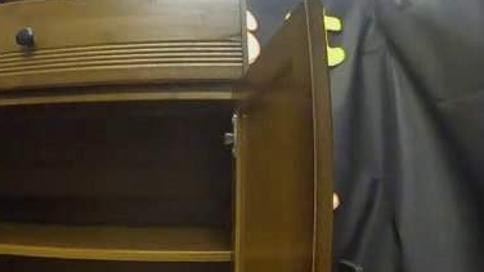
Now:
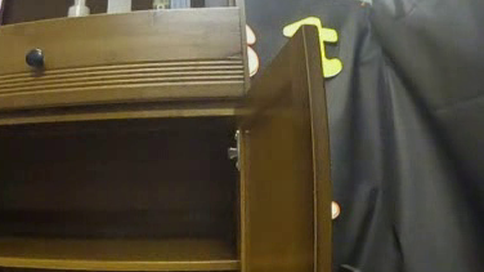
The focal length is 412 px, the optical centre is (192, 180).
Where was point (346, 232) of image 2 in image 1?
[346, 225]
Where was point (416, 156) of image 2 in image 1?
[418, 149]
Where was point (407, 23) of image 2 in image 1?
[412, 14]
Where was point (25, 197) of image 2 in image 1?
[16, 183]
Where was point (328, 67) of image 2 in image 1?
[332, 56]
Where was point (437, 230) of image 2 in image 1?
[437, 224]
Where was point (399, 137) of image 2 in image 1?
[401, 129]
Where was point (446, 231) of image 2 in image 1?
[446, 226]
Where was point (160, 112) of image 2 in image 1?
[154, 95]
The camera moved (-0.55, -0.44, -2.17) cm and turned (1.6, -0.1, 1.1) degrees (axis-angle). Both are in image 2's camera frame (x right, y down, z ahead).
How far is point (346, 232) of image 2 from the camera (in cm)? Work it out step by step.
Same point in image 1: (346, 225)
Lens distortion: too large to triangulate
Depth by eye ≈ 115.9 cm
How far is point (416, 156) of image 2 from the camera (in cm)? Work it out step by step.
Same point in image 1: (418, 149)
Lens distortion: too large to triangulate
Depth by eye ≈ 102.6 cm
